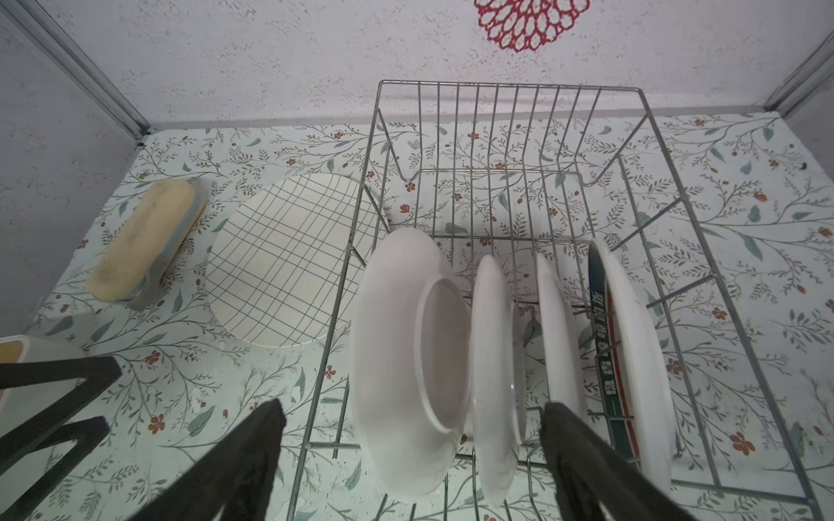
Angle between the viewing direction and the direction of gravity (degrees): 28 deg
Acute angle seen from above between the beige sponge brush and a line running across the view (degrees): 79 deg
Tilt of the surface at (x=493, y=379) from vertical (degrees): 47 deg
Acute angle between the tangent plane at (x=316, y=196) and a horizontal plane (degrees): 4 deg
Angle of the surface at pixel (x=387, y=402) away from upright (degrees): 47 deg
